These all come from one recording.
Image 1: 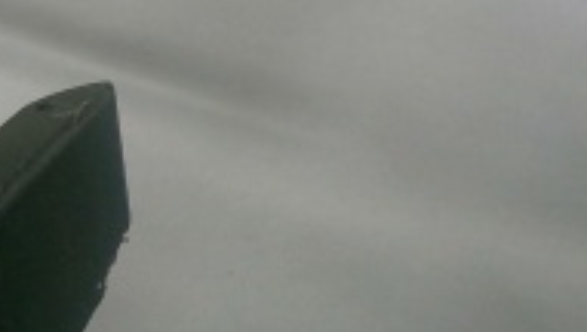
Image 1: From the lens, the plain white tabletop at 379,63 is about 6.1 inches away.
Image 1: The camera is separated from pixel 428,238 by 5.3 inches.
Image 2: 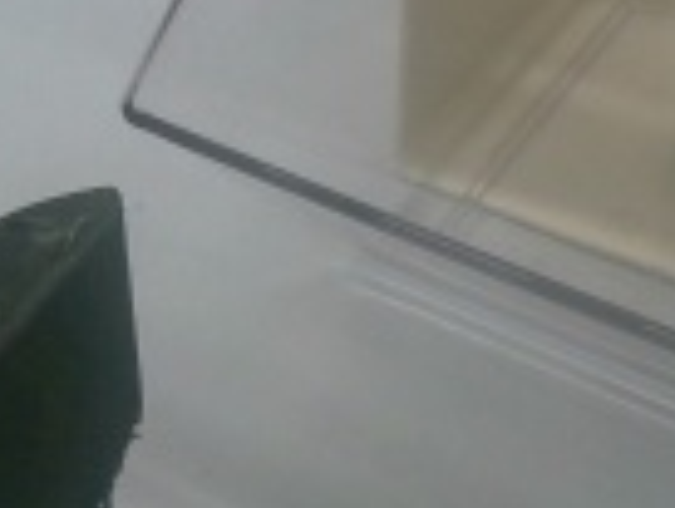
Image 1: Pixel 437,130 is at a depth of 5.7 inches.
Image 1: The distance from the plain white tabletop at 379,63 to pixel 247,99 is 1.3 inches.
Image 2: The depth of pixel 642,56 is 10.7 inches.
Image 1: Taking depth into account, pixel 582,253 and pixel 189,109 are 3.5 inches apart.
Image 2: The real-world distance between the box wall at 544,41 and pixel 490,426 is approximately 4.5 inches.
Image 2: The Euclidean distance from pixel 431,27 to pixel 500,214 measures 1.8 inches.
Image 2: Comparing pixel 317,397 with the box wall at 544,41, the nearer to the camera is pixel 317,397.
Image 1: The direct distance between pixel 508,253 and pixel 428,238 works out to 0.6 inches.
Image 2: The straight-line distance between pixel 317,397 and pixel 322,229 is 1.9 inches.
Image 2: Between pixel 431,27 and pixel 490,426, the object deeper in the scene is pixel 431,27.
